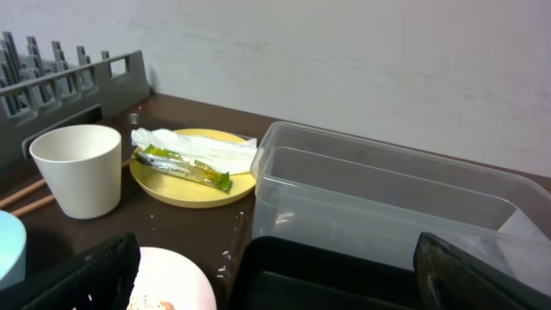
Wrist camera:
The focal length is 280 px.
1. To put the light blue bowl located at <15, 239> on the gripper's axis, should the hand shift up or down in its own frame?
down
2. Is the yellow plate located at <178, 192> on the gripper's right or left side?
left
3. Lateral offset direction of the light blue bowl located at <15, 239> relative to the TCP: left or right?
left
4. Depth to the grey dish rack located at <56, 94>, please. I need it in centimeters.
39.6 cm
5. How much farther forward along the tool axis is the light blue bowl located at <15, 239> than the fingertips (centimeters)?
10.3 cm
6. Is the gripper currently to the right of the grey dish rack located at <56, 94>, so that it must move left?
yes
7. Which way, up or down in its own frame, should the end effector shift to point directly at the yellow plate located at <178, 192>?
down
